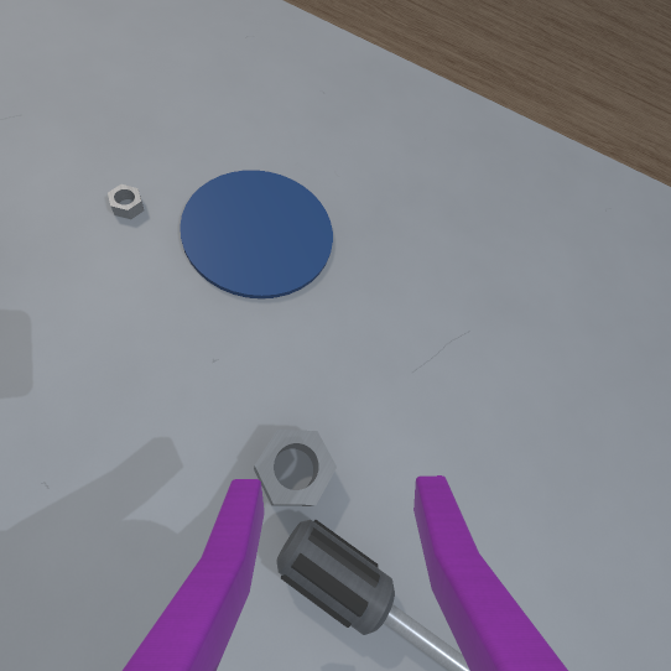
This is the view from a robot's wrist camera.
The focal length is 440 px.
Estimate the camera's range to the surface at x=57, y=493. (Unit: cm) Leave out the unit.

18.8

Compute the depth of the nut located at x=315, y=454 in camera coordinates. (Unit: cm) Leave out the unit.

20.0

what is distance of the coaster located at x=256, y=234 to the camera
(Unit: cm) Leave out the unit.

25.3

Taking depth into account, what's the distance between the nut located at x=315, y=454 and the screwdriver located at x=354, y=591 (cm)? Leave out the unit.

5.6

Which is nearer to us in this shot, the surface at x=597, y=412 or the screwdriver located at x=354, y=591?

screwdriver located at x=354, y=591

Find the depth of the surface at x=62, y=610. (Unit: cm) Leave out the unit.

17.3

